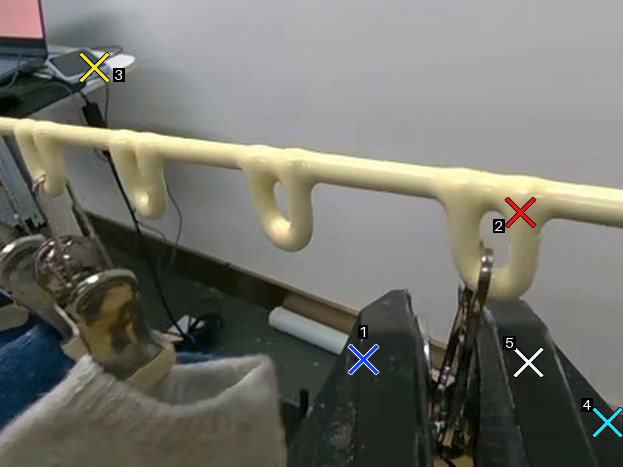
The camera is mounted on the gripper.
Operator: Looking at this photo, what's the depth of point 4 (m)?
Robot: 0.065 meters
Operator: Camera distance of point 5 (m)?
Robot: 0.073 meters
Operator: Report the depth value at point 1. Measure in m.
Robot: 0.074 meters
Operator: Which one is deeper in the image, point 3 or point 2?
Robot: Point 3
